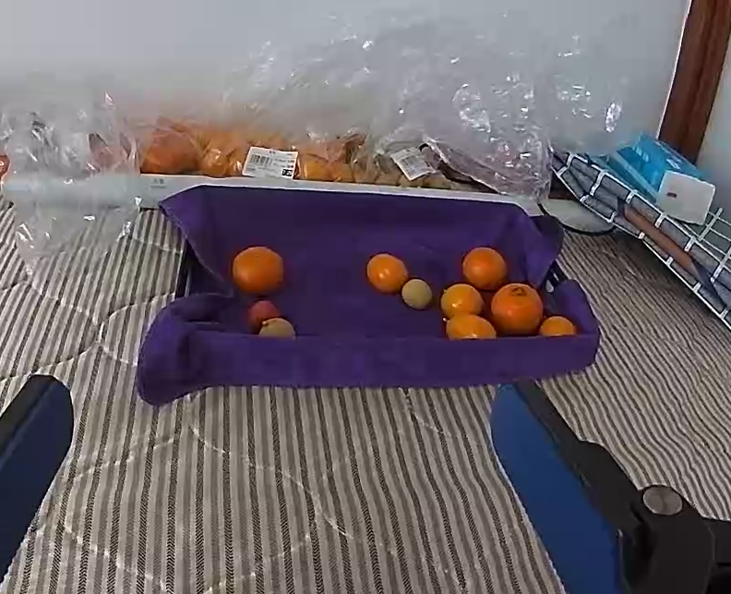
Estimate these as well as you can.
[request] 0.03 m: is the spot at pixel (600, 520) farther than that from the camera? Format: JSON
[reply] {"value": true}
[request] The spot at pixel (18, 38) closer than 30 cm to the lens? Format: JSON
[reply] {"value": false}
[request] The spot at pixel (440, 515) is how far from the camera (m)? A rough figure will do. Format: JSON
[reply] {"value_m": 0.33}
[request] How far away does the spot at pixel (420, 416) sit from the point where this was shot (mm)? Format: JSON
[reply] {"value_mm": 390}
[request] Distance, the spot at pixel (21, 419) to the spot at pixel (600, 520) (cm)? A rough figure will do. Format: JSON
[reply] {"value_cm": 10}
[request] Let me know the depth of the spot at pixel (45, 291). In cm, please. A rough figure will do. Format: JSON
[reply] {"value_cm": 42}
